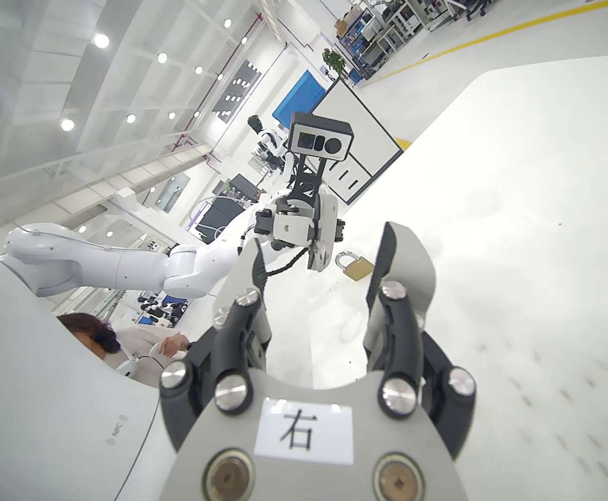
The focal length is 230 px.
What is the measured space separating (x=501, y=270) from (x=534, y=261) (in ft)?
0.095

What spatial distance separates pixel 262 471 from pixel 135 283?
0.545m

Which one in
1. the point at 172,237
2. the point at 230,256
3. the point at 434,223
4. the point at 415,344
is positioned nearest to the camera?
the point at 415,344

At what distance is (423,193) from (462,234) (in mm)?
135

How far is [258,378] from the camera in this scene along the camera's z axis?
6.9 centimetres

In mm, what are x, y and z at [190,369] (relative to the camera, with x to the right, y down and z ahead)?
(-40, 48, 79)

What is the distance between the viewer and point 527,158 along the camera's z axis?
26.8 cm

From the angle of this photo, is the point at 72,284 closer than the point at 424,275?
No

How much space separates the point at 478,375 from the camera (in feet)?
0.604

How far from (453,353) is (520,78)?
1.579 feet

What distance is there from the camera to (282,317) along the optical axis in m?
2.391

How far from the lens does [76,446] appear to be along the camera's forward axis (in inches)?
9.76

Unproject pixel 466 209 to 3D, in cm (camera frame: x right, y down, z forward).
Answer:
(22.9, -3.8, 30.5)

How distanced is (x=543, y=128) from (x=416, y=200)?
19.3 cm

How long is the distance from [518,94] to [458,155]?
0.451 ft

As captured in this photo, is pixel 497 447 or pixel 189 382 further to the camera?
pixel 497 447

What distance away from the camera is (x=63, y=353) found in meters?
0.308

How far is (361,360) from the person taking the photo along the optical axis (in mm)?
295

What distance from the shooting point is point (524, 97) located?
328 millimetres

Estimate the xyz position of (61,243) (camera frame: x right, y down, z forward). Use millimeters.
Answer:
(-460, 14, 402)

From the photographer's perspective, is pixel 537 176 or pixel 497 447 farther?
pixel 537 176

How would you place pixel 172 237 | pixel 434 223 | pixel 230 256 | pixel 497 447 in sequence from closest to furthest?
pixel 497 447 < pixel 434 223 < pixel 230 256 < pixel 172 237

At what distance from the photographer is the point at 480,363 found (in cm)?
18.8
